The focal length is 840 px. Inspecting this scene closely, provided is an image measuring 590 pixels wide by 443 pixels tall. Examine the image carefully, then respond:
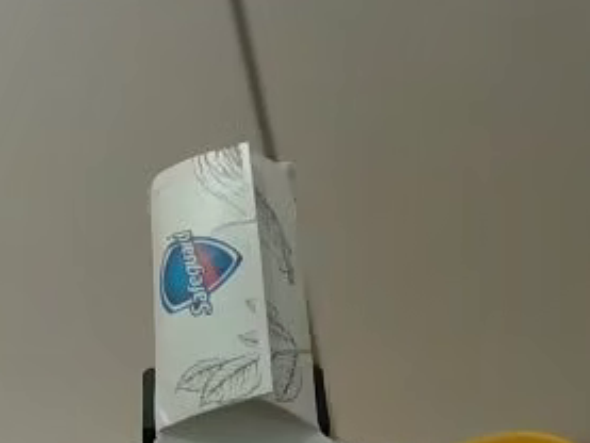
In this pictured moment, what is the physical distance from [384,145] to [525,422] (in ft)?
0.67

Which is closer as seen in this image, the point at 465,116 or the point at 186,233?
the point at 186,233

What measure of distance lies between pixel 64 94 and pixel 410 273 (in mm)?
214

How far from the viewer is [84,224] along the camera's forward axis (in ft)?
1.50

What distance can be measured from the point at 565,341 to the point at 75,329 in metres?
0.29

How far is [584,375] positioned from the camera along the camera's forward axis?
0.52m

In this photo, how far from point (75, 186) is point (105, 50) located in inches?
2.95

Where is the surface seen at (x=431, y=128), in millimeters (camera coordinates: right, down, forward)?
(69, -47, 452)

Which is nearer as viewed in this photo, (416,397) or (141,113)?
(141,113)

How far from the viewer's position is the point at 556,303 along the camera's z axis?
1.625 feet

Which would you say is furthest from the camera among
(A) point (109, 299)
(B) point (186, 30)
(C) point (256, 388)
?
(A) point (109, 299)

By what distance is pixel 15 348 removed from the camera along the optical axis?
48.2 cm

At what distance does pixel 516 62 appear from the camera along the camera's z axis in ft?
1.45

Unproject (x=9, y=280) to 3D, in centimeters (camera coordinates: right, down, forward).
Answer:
(-16.4, 3.3, 46.5)

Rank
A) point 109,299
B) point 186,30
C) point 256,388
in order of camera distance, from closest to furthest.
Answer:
point 256,388
point 186,30
point 109,299

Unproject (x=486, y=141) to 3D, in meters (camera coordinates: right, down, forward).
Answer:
(0.099, -0.041, 0.456)

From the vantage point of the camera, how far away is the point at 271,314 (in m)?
0.15

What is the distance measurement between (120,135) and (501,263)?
0.22 metres

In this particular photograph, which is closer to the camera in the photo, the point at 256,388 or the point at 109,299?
the point at 256,388

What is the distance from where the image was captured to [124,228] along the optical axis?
1.511 feet

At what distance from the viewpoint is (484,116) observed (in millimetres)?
451

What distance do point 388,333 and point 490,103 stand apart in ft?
0.47

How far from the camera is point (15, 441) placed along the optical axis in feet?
1.67
